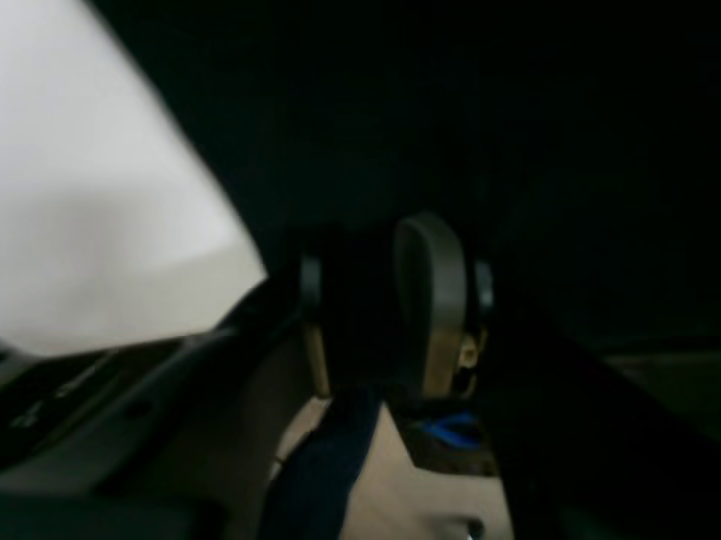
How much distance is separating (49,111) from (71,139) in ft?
0.04

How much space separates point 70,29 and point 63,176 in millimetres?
63

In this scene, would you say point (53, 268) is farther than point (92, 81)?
Yes

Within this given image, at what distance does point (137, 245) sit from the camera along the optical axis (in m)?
0.19

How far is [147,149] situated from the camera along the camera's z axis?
6.31 inches

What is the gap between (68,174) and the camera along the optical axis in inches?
7.19

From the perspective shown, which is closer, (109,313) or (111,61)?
(111,61)

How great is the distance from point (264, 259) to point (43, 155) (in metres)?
0.11

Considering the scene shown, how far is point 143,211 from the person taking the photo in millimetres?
176

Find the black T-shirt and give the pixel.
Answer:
[541,136]

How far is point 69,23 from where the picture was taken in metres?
0.15

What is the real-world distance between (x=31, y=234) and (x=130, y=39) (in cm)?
12.6

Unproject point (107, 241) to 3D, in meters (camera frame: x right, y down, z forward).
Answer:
(-0.114, -0.013, 0.194)

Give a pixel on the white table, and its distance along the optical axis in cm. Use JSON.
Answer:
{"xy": [53, 187], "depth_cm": 19.0}

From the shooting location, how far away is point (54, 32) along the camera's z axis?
0.15m

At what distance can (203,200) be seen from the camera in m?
0.16

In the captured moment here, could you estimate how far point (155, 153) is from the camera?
160 millimetres

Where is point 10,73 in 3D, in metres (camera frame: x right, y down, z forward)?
(-0.136, -0.076, 0.167)

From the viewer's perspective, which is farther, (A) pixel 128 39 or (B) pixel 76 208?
(B) pixel 76 208
